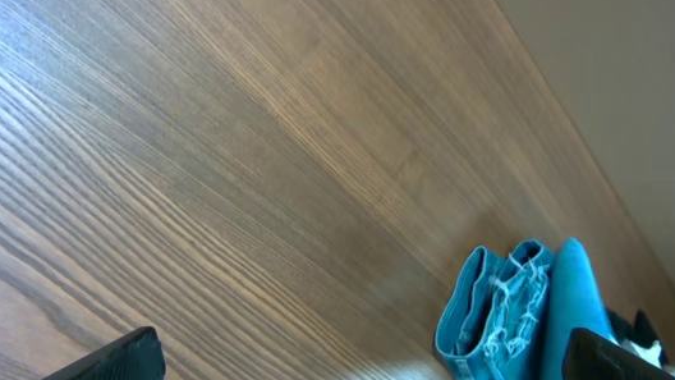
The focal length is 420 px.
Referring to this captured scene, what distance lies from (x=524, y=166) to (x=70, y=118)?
548 mm

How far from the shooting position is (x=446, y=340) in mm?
481

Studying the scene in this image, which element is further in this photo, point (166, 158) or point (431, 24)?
point (431, 24)

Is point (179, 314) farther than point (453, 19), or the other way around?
point (453, 19)

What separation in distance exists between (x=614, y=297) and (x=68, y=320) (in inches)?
31.60

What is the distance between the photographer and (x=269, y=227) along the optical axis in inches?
15.53

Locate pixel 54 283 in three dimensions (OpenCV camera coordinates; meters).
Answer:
(-0.205, 0.068, 0.311)

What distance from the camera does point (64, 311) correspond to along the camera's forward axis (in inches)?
12.32

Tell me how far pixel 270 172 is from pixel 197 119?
78mm

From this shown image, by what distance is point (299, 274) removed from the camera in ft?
1.332

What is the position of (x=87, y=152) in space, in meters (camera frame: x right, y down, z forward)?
(-0.189, -0.028, 0.327)

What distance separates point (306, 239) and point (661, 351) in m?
0.766

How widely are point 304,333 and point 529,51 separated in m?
0.521

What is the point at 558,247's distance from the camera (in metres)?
0.624

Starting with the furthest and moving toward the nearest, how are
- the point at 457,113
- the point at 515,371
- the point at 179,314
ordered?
the point at 457,113 → the point at 515,371 → the point at 179,314

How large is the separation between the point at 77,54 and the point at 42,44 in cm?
2.1

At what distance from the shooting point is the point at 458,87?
0.534 meters

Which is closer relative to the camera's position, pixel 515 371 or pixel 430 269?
pixel 515 371

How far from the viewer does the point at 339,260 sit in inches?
16.89

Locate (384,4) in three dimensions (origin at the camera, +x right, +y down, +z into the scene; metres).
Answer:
(0.054, -0.214, 0.480)

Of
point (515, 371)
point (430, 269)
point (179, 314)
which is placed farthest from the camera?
point (430, 269)

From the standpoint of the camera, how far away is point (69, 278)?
0.316 metres

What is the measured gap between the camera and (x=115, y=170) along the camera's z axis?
33.6cm
